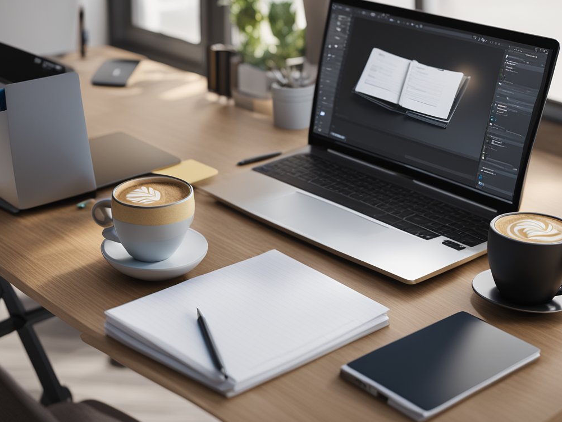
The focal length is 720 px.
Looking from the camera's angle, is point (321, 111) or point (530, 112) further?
point (321, 111)

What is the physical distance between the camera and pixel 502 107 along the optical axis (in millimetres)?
1120

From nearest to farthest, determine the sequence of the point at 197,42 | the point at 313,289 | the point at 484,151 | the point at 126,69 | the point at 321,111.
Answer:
the point at 313,289, the point at 484,151, the point at 321,111, the point at 126,69, the point at 197,42

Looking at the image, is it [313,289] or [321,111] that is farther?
[321,111]

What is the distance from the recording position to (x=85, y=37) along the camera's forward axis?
220 centimetres

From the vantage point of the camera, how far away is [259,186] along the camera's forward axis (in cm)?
128

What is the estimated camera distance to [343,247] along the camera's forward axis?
3.50 feet

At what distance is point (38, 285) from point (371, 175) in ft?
2.00

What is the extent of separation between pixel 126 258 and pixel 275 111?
0.73 m

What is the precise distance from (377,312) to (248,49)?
3.84ft

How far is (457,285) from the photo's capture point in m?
1.01

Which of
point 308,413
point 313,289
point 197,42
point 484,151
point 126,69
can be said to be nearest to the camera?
point 308,413

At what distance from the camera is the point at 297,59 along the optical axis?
6.01 feet

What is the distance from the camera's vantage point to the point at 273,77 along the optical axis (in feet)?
5.86

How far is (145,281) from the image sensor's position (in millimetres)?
1006

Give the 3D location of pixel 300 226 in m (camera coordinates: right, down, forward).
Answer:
(0.03, 0.02, 1.13)

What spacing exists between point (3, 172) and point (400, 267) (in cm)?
66

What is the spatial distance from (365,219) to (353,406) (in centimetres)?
44

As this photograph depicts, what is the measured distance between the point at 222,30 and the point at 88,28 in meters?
0.63

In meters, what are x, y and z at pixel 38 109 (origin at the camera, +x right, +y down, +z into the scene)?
(-0.38, -0.16, 1.14)

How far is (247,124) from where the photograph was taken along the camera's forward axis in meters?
1.68

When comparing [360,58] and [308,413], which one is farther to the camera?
[360,58]

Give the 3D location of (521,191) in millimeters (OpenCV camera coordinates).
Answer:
(370, -29, 1092)
